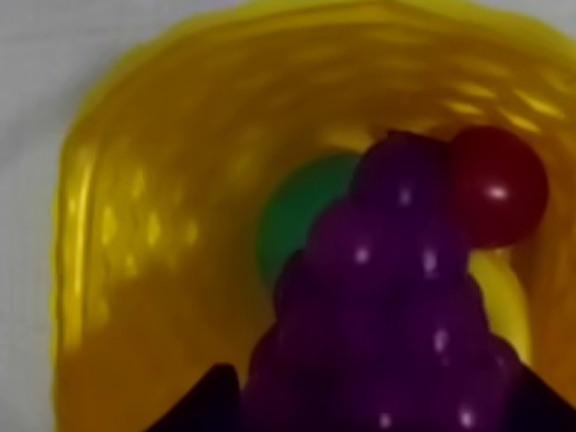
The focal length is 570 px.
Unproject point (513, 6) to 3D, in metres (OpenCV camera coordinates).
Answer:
(0.104, -0.100, 0.239)

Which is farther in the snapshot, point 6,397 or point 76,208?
point 6,397

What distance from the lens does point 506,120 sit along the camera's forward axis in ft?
0.594

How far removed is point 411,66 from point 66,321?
0.137 metres

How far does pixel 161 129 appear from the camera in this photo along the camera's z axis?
18.3cm

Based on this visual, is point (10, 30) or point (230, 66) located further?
point (10, 30)

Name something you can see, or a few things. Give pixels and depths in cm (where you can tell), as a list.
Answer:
- yellow basket (154, 194): 19.3 cm
- round green fruit (301, 214)
- small red fruit (497, 182): 18.0 cm

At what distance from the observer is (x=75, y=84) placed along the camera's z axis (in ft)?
0.942

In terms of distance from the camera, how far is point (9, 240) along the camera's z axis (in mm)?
302

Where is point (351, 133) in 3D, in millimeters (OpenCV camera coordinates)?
(23, -30, 207)

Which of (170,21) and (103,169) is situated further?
(170,21)

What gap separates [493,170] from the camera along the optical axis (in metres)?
0.181

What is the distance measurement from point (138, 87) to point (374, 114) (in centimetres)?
8.3

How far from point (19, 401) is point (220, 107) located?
0.790 ft

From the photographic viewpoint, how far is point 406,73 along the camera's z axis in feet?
0.573

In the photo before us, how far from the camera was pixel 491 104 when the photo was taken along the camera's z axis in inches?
6.93

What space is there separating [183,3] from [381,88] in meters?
0.138

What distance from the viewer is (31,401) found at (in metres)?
0.306
